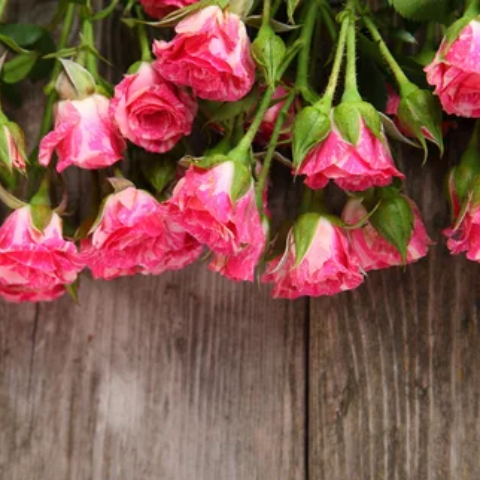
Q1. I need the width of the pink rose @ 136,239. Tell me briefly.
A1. The pink rose @ 136,239 measures 3.7 cm across.

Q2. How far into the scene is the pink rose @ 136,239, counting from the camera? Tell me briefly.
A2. The pink rose @ 136,239 sits 43.1 cm from the camera.

